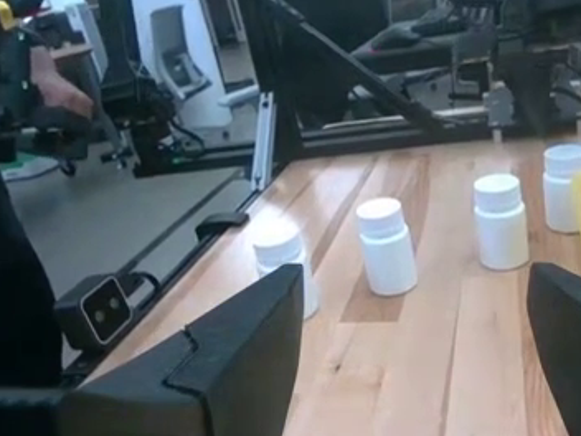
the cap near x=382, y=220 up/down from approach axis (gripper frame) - Down by 10.7 centimeters.
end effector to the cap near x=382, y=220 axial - 27.6 centimeters.
